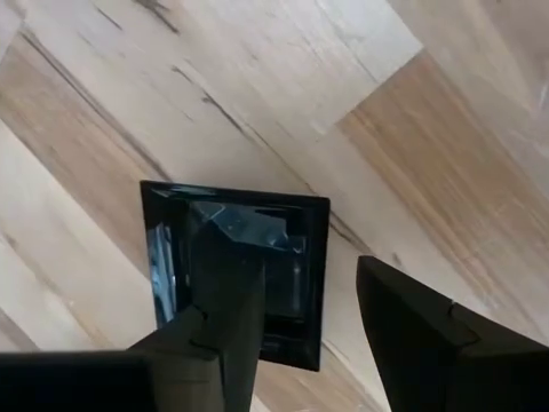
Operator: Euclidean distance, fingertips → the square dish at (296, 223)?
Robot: Something like 0.9 inches.
